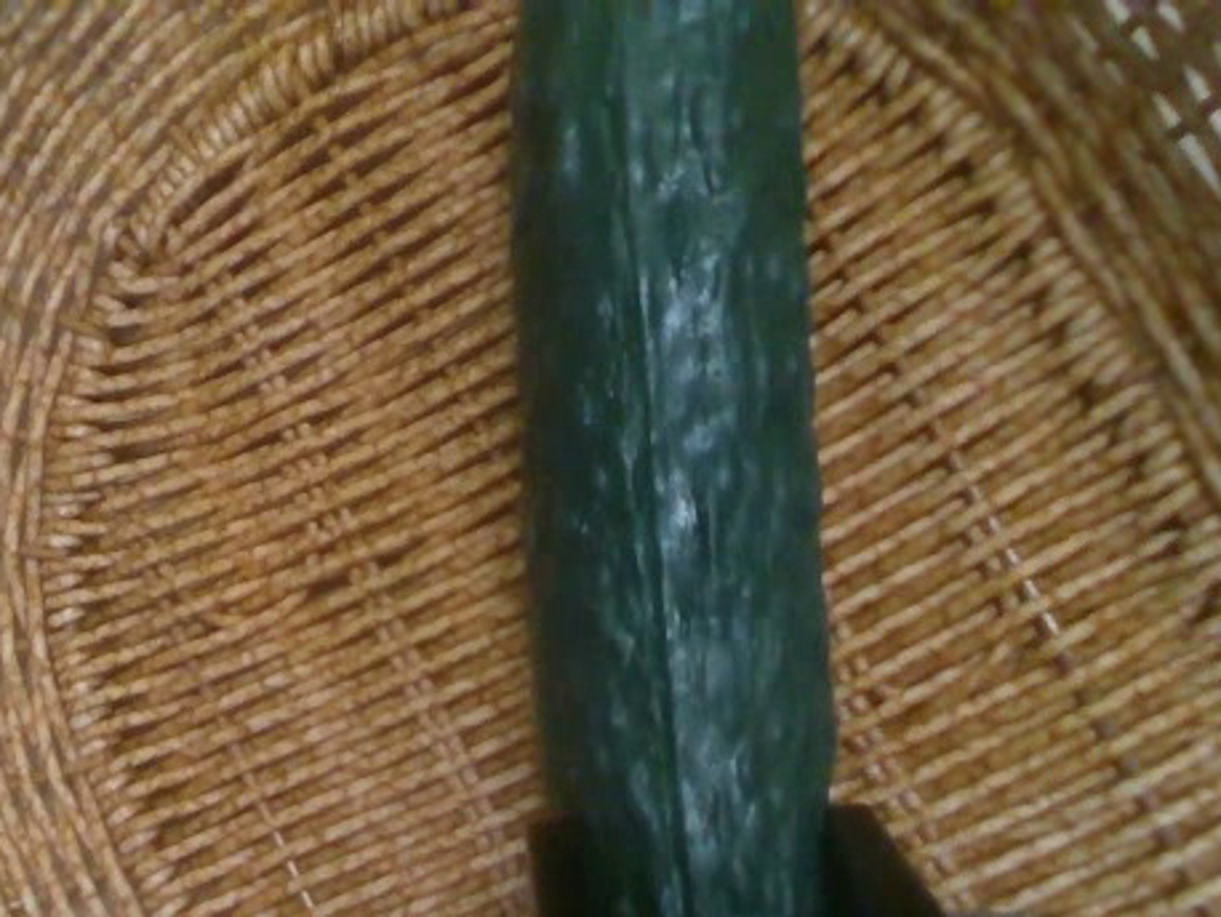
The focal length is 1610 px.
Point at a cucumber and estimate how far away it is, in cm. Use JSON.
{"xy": [667, 534], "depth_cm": 17.5}
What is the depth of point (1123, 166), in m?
0.208
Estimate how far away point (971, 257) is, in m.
0.221
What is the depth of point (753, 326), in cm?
17.7
